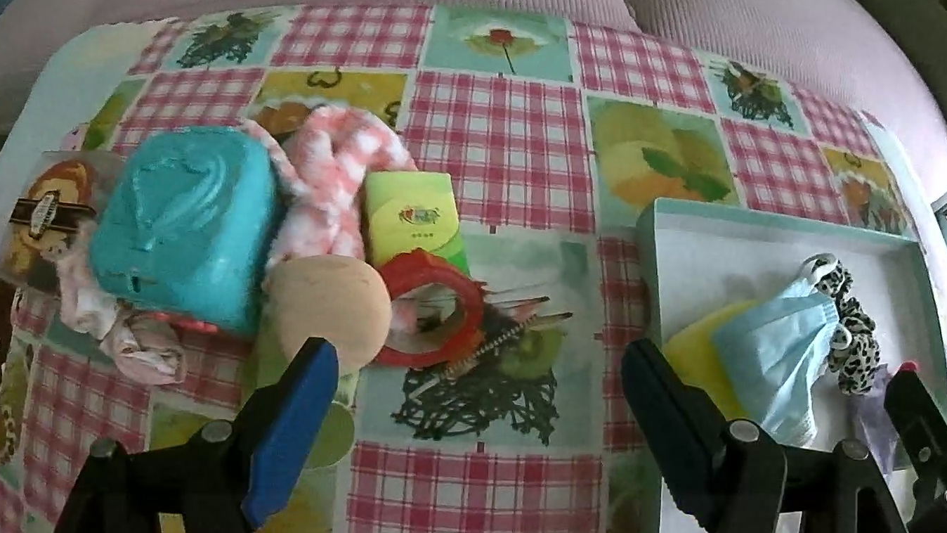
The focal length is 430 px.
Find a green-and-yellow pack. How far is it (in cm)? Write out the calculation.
Position in the image: (412, 217)
Endpoints: (364, 222), (457, 213)
Size in pixels = sqrt((457 - 364)^2 + (222 - 213)^2) = 93 px
Physical size ≈ 4.8 cm
Depth = focal length * physical size / size in pixels = 430 * 4.8 / 93 = 22.2 cm
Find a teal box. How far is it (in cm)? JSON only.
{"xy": [187, 225], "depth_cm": 13.9}
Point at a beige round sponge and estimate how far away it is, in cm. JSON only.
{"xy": [331, 309], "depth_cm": 15.4}
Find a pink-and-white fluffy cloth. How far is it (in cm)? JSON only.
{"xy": [331, 183], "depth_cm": 18.0}
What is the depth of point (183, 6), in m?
0.358
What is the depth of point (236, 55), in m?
0.303
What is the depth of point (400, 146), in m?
0.225
